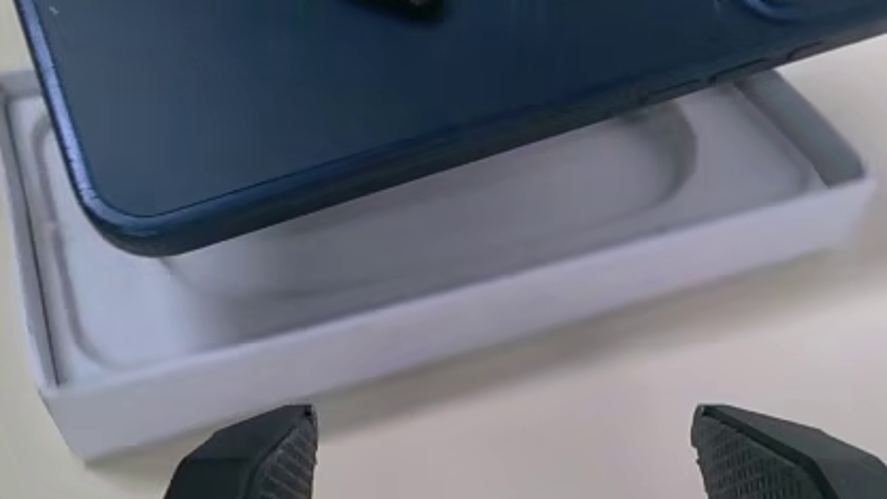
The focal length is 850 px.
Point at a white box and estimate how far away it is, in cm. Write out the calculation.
Location: (730, 180)
Opposite edges: (17, 271), (835, 135)
Apparent size = √((835 - 17)² + (271 - 135)²) = 829 px
Real size ≈ 19.6 cm
Depth = focal length × real size / apparent size = 850 × 19.6 / 829 = 20.1 cm
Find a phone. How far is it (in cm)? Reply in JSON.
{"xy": [233, 99], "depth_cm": 13.9}
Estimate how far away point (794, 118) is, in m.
0.215
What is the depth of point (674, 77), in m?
0.151
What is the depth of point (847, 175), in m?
0.206
